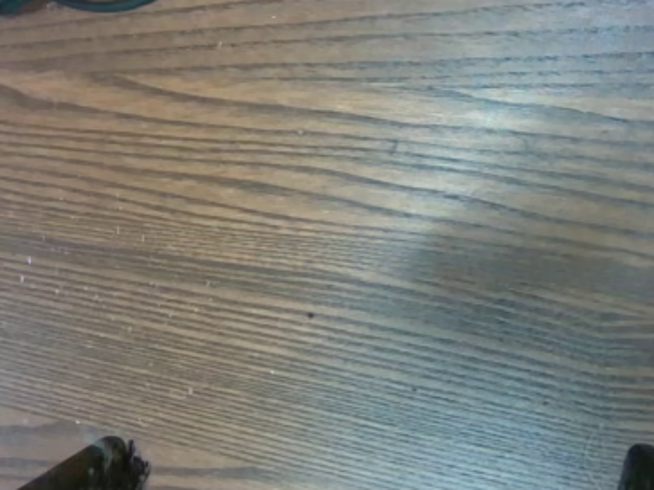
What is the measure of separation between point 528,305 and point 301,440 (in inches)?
4.43

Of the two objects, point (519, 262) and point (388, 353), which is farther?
point (388, 353)

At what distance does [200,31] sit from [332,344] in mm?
133

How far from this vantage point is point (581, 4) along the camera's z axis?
0.182 meters

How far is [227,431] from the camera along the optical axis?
261 millimetres

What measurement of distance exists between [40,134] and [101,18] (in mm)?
59

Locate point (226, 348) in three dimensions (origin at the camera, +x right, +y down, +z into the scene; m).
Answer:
(-0.042, 0.044, 0.255)

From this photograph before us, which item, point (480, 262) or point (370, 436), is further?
point (370, 436)

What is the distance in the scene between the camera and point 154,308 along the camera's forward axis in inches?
10.43

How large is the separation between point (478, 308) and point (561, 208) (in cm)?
4.7

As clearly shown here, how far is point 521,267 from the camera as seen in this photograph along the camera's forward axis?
0.202 meters

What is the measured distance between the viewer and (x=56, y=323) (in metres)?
0.287

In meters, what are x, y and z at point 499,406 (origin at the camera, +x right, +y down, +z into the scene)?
(0.066, 0.061, 0.214)

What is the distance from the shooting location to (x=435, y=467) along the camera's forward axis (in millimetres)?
228

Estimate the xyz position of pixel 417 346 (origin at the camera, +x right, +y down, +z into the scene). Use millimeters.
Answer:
(35, 39, 222)

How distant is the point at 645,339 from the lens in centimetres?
19.0

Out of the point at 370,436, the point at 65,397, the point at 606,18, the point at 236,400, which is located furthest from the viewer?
the point at 65,397

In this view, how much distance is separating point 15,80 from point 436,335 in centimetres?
21.4

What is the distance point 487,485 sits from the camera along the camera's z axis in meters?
0.221

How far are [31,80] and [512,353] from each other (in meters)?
0.233

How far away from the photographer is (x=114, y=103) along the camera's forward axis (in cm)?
25.5

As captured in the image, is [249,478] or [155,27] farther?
[249,478]

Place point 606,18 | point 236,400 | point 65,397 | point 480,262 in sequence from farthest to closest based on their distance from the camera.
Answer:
point 65,397 > point 236,400 > point 480,262 > point 606,18
